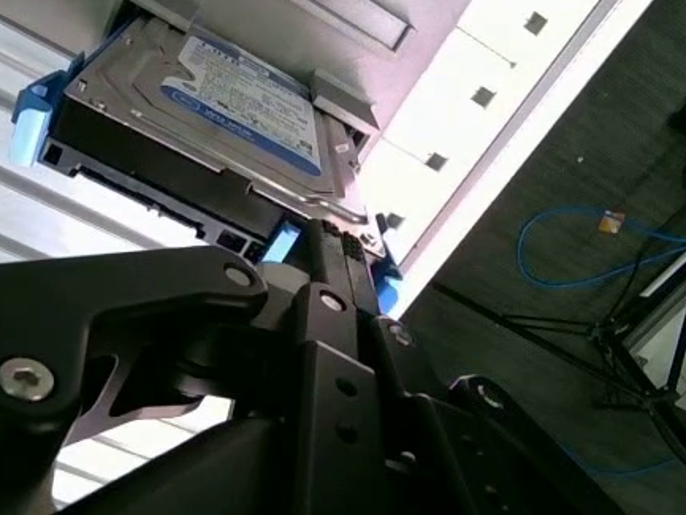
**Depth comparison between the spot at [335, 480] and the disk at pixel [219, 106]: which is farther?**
disk at pixel [219, 106]

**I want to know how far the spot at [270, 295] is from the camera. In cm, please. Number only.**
12.5

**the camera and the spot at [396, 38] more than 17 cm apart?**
yep

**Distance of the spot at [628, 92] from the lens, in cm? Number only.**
118.0

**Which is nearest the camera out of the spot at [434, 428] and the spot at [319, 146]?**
spot at [434, 428]

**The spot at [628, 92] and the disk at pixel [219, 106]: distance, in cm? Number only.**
114.0

